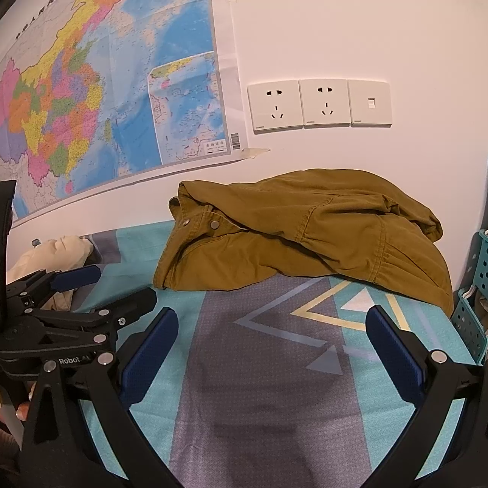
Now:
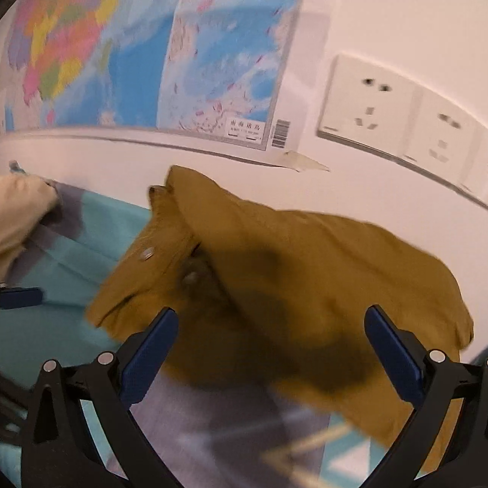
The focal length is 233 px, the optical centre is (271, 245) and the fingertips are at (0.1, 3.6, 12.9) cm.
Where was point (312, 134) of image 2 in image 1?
[252, 134]
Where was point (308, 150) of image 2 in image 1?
[254, 144]
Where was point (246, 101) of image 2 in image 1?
[210, 131]
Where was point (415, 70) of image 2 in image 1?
[292, 72]
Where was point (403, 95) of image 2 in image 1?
[290, 90]
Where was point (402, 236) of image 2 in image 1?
[329, 167]
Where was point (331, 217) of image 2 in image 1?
[283, 175]
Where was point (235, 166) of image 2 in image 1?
[217, 169]
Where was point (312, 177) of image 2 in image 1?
[262, 158]
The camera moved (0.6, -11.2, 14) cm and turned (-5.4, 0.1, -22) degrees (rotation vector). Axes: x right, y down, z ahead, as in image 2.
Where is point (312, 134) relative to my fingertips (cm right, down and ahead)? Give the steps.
Same point in image 1: (252, 134)
Lens distortion: too large to triangulate
Depth by eye ≈ 20.5 cm
Right of the camera ≈ 4.0 cm
Down from the camera ≈ -10.8 cm
Offset = (right, down, depth) − fingertips = (4.0, -10.8, 20.5) − (0.1, 3.6, 12.9) = (3.9, -14.4, 7.6) cm
Between the fingers? no
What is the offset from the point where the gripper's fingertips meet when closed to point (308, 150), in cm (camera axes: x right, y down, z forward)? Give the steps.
Same point in image 1: (254, 144)
Lens distortion: too large to triangulate
Depth by eye ≈ 21.2 cm
Right of the camera ≈ 3.7 cm
Down from the camera ≈ -9.2 cm
Offset = (right, down, depth) − fingertips = (3.7, -9.2, 21.2) − (0.1, 3.6, 12.9) = (3.6, -12.8, 8.3) cm
Between the fingers? no
